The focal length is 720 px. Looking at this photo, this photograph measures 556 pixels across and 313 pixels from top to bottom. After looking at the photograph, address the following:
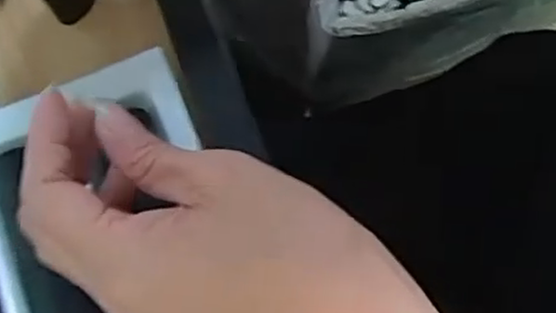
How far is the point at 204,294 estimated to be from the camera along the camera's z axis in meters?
0.246

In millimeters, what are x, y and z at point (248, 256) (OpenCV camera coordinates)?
(-10, 34, 247)

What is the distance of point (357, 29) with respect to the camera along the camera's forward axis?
421mm

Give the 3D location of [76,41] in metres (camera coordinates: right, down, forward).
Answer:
(-0.100, -0.058, 0.377)

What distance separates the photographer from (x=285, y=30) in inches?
21.37

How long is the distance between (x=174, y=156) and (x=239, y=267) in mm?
49

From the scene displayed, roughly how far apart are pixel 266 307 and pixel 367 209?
20.1 cm

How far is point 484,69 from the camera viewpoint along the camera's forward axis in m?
0.468

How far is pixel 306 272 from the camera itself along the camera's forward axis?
0.248 meters

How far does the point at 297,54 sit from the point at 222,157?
0.290 m

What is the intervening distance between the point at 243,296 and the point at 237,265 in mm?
11

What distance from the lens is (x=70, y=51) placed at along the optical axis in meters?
0.376

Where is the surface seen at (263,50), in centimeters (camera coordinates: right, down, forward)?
(-1.0, -7.6, 53.1)

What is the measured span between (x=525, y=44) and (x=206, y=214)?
1.015ft

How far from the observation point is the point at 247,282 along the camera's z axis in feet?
0.808

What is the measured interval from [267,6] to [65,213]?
0.328 metres

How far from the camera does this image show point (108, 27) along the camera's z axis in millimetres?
378

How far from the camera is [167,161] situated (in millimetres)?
266
